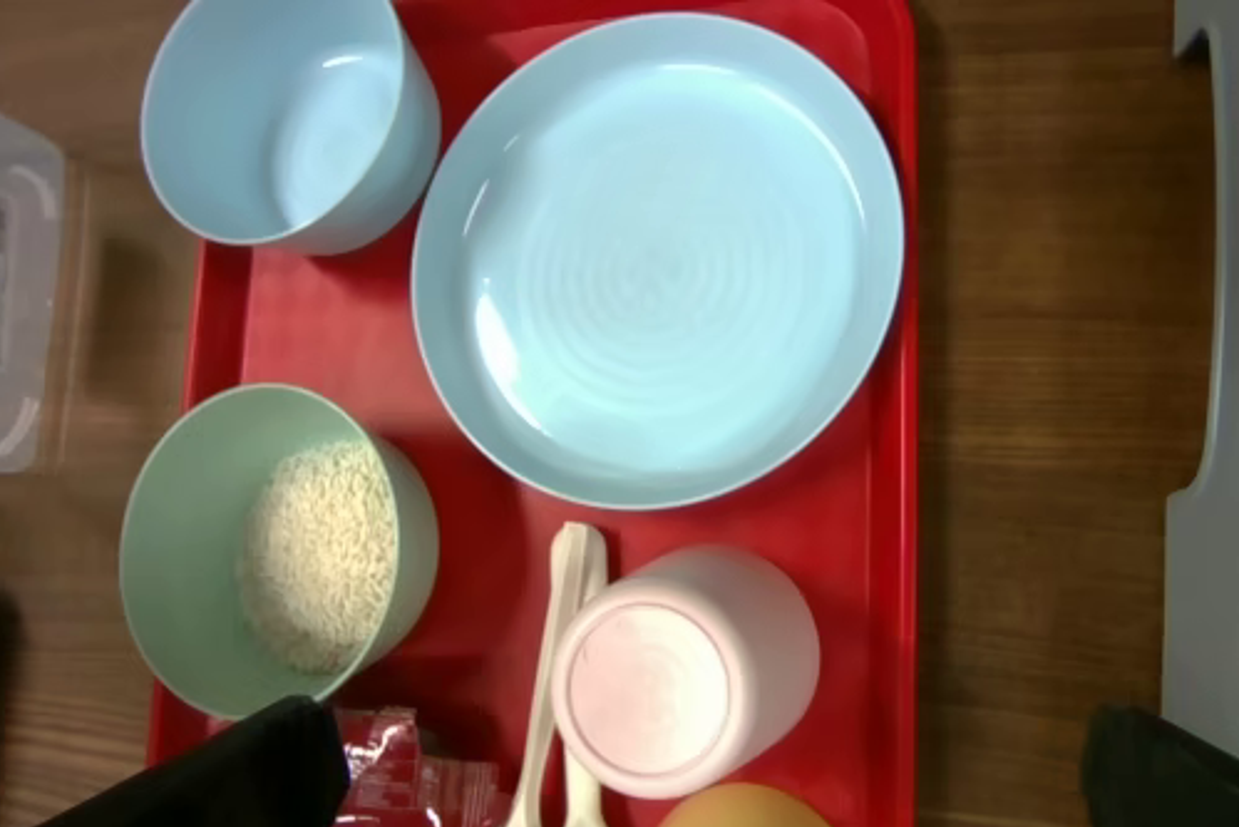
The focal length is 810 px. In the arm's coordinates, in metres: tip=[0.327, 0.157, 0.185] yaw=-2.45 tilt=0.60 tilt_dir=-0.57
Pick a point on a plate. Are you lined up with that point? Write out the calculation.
Plate: at (656, 262)
Where the gripper would land if lowered straight down: (825, 618)
Offset right in the picture ≈ -0.064 m
Offset up in the picture ≈ 0.133 m
Picture right, in the arm's axes = (cos(yaw), sin(yaw)) = (cos(-2.45), sin(-2.45)) = (-0.770, -0.638)
Picture up, in the arm's axes = (-sin(yaw), cos(yaw)) = (0.638, -0.770)
Move = offset right · picture right + offset up · picture up = -0.064 · (-0.770, -0.638) + 0.133 · (0.638, -0.770) = (0.134, -0.062) m
Goal = tip + move = (0.327, 0.157) + (0.134, -0.062) = (0.461, 0.095) m
Length of the move = √(0.134² + (-0.062)²) = 0.148 m
Lined up (within 0.02 m)? 0.148 ≥ 0.02, so no
